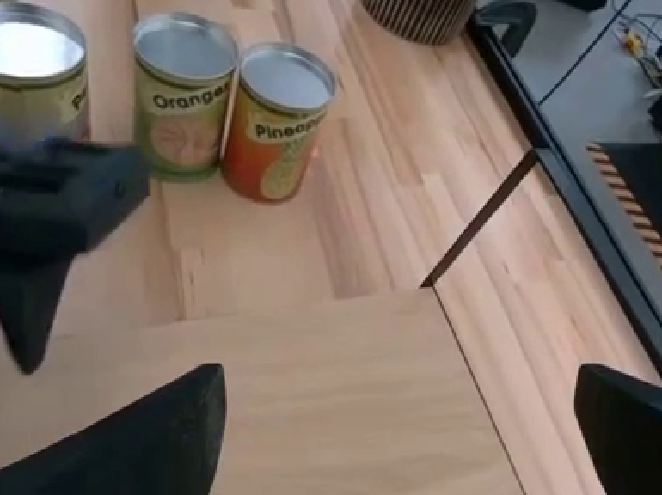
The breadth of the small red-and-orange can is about 6 centimeters.
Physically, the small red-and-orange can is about 11 centimeters in length.
